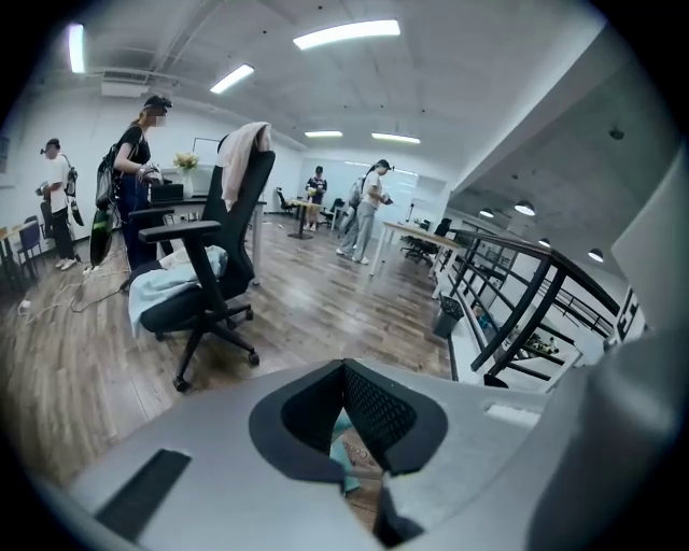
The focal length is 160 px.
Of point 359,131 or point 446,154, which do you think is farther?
point 359,131

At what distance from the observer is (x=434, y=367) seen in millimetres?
994

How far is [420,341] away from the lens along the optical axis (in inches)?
48.27

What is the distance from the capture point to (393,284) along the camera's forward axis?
84.71 inches

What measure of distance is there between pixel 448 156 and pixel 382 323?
16.869 feet

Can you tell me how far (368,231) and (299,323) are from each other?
1879mm

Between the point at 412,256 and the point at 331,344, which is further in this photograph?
the point at 412,256

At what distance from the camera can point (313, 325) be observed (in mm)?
1158

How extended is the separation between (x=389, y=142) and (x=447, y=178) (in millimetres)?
2047

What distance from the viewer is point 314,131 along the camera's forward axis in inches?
158.33

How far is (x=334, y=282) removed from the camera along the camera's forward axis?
72.10 inches

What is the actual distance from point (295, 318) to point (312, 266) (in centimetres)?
103.9

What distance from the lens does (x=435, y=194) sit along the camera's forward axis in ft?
14.775

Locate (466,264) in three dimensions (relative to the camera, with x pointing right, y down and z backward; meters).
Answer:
(1.551, -0.167, -1.754)

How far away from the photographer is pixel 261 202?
1.139m

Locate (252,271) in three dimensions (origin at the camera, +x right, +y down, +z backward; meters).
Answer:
(-0.434, -0.028, -0.729)

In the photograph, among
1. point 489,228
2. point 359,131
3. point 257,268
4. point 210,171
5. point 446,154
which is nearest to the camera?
point 210,171

